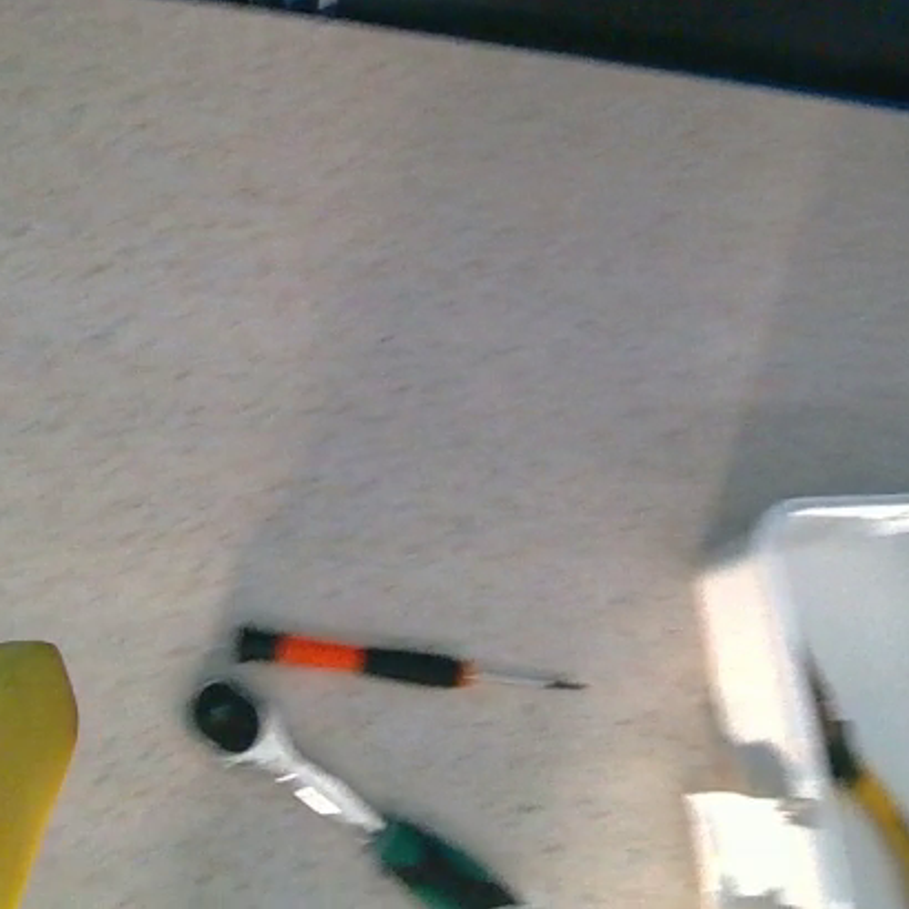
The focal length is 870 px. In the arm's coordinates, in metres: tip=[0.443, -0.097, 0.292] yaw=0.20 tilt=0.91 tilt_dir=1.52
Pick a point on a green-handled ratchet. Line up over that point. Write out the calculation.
Green-handled ratchet: at (233, 721)
Spot straight below the gripper: (290, 725)
Gap right in the image ≈ -0.022 m
Gap up in the image ≈ 0.001 m
Image right, in the arm's axes = (cos(yaw), sin(yaw)) = (cos(0.20), sin(0.20)) = (0.980, 0.199)
Image up, in the arm's axes = (-sin(yaw), cos(yaw)) = (-0.199, 0.980)
Move = gap right × image right + gap up × image up = -0.022 × (0.980, 0.199) + 0.001 × (-0.199, 0.980) = (-0.022, -0.003) m
New position = tip + move = (0.443, -0.097) + (-0.022, -0.003) = (0.421, -0.100) m
Distance to move = √((-0.022)² + (-0.003)²) = 0.022 m
Lined up before the move (within 0.02 m)? 0.022 ≥ 0.02, so no
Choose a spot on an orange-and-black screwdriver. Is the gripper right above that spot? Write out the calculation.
Orange-and-black screwdriver: at (402, 666)
Spot straight below the gripper: (290, 725)
Gap right in the image ≈ 0.041 m
Gap up in the image ≈ 0.023 m
Image right, in the arm's axes = (cos(yaw), sin(yaw)) = (cos(0.20), sin(0.20)) = (0.980, 0.199)
Image up, in the arm's axes = (-sin(yaw), cos(yaw)) = (-0.199, 0.980)
Move = gap right × image right + gap up × image up = 0.041 × (0.980, 0.199) + 0.023 × (-0.199, 0.980) = (0.036, 0.031) m
New position = tip + move = (0.443, -0.097) + (0.036, 0.031) = (0.479, -0.066) m
Distance to move = √(0.036² + 0.031²) = 0.048 m
Lined up (within 0.02 m)? 0.048 ≥ 0.02, so no
